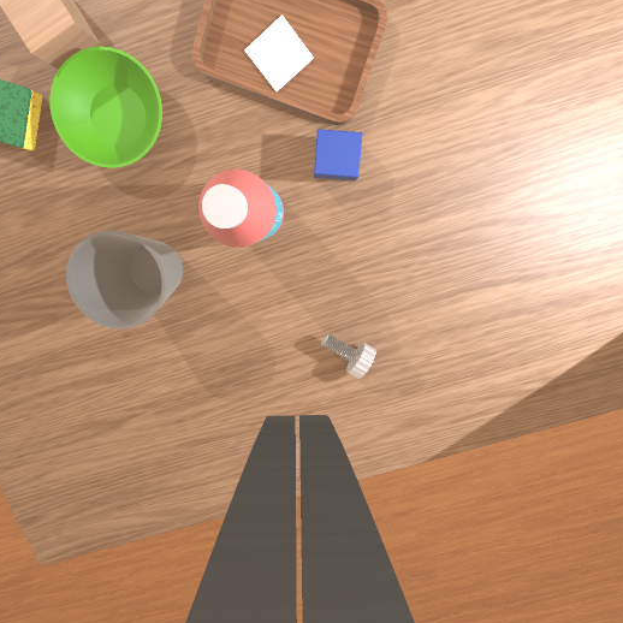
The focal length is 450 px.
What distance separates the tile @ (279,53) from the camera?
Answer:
Maybe 45.4 cm.
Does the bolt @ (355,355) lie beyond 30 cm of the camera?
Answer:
yes
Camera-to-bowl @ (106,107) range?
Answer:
The depth is 46.6 cm.
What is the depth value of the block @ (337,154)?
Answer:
Roughly 43.8 cm.
